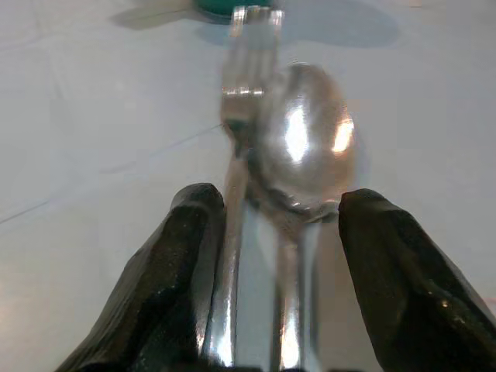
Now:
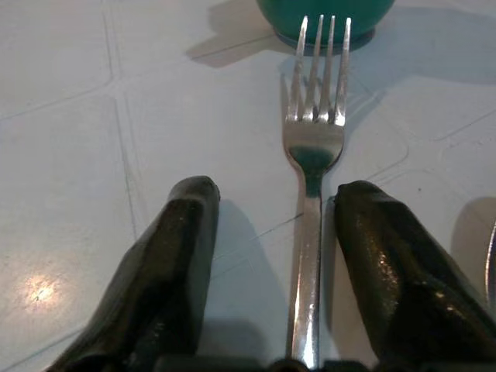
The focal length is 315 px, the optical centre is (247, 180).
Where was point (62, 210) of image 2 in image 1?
out of view
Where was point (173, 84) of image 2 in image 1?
[99, 42]
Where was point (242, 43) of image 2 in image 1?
[162, 12]
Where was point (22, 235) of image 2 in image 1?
out of view
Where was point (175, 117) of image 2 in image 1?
[102, 67]
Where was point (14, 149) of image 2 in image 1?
out of view
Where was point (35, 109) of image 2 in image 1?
out of view
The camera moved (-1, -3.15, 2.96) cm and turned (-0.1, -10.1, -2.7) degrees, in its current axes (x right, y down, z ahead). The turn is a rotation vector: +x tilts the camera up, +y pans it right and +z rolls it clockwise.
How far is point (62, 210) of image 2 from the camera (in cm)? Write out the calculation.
Same point in image 1: out of view, so can't triangulate
Estimated depth ≈ 10.7 cm
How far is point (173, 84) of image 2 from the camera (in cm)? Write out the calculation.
Same point in image 1: (99, 42)
Lens distortion: small
With the camera's turn undone = (99, 42) rotated by (0.1, 10.1, 2.7) degrees = (168, 45)
Shift in y = 45 − 84 = -39 px
Pixels from centre = 45 − 180 = -135 px
Depth = (focal length × move down − pixels from centre × move ahead) / shift = (315 × (-3.15) − (-135) × 2.96) / (-39) = (-992.25 − (-399.6)) / (-39) = -592.65 / (-39) = 15.2 cm
